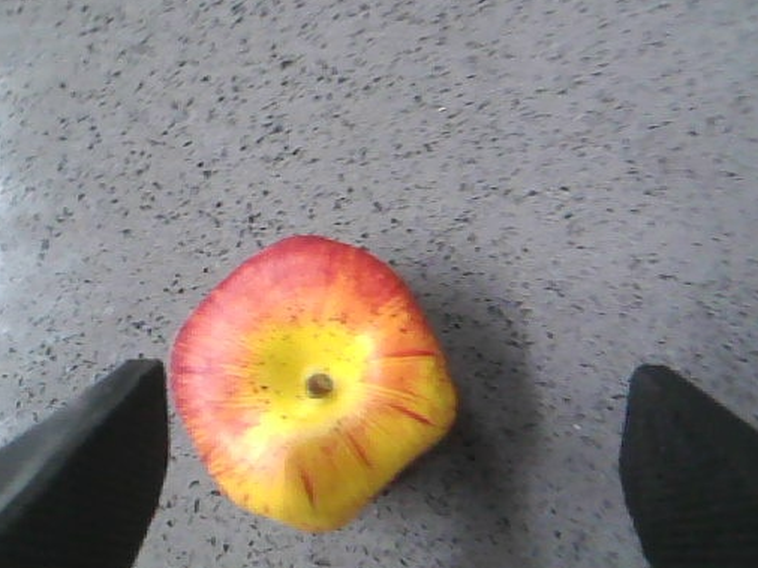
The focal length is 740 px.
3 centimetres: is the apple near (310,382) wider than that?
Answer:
Yes
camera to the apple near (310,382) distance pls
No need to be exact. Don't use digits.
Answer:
Seventeen centimetres
